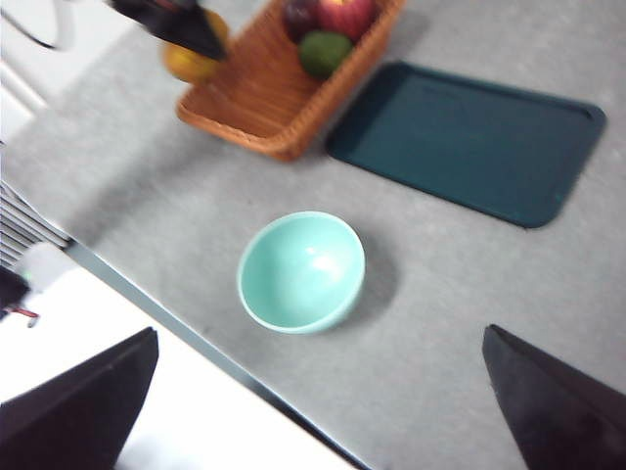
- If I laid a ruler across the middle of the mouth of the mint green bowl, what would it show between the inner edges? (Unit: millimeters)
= 114
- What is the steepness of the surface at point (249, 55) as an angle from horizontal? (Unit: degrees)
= 72
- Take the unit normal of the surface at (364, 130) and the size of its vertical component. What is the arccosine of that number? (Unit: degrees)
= 0
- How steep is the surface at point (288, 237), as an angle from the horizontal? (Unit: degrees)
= 69
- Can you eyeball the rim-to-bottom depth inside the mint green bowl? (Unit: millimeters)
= 54
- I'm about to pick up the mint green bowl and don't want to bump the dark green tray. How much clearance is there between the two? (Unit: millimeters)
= 93
